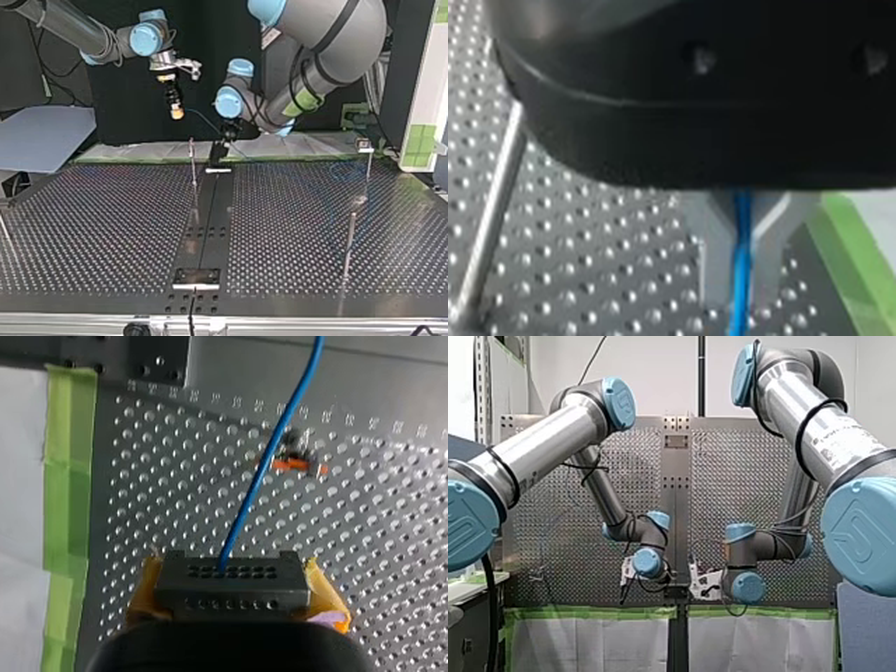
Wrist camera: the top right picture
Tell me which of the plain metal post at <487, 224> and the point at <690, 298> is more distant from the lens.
point at <690, 298>
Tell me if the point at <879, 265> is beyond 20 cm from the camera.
yes
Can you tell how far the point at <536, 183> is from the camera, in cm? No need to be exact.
40
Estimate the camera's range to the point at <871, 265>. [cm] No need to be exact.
46
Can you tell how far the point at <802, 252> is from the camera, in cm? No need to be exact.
44
